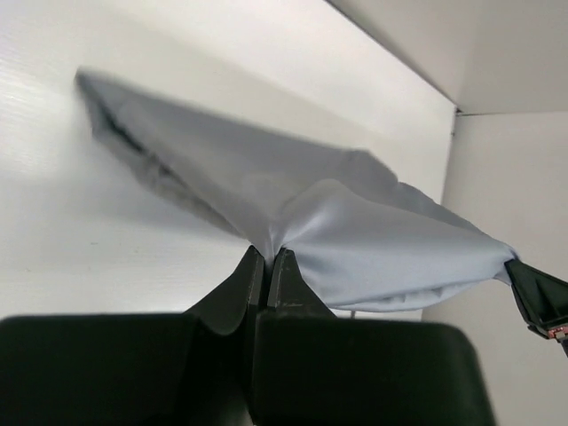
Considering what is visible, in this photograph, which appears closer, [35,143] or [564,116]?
[35,143]

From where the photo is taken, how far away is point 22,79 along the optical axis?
12.08 inches

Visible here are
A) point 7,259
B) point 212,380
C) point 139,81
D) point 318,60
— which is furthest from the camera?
point 318,60

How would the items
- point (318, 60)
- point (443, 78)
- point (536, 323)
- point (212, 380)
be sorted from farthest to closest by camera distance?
point (443, 78) → point (318, 60) → point (536, 323) → point (212, 380)

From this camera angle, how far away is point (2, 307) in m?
0.32

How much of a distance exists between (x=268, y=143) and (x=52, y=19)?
260mm

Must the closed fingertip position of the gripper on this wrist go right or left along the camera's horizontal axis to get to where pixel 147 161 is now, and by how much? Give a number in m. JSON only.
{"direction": "left", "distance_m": 0.142}

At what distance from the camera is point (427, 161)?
835 mm

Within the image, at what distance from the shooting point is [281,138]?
0.50 m

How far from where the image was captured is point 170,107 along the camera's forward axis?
39.4 cm

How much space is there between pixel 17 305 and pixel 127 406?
0.39 metres

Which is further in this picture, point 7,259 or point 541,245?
point 541,245

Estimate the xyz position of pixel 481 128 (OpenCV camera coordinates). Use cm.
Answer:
(52.3, -23.3, 91.5)

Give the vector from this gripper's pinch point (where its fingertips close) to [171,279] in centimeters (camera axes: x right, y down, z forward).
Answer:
(-13.2, 6.0, 27.8)

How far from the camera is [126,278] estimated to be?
15.34 inches

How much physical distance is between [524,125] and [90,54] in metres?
0.93

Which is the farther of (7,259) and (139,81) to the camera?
(139,81)

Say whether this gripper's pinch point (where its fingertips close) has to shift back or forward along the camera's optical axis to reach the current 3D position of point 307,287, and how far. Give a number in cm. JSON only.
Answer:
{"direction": "back", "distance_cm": 5.1}

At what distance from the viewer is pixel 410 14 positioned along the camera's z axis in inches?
21.82

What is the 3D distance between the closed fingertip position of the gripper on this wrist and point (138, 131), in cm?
26.2

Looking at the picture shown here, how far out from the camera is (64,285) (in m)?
0.35

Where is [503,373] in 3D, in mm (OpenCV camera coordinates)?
(526, 376, 825)

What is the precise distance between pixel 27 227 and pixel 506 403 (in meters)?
1.01

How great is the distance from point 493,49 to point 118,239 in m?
0.67

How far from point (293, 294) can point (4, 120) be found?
1.117 ft

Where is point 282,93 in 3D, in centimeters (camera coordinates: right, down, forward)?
(-0.2, -17.9, 50.9)

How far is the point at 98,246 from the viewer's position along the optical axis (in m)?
0.37
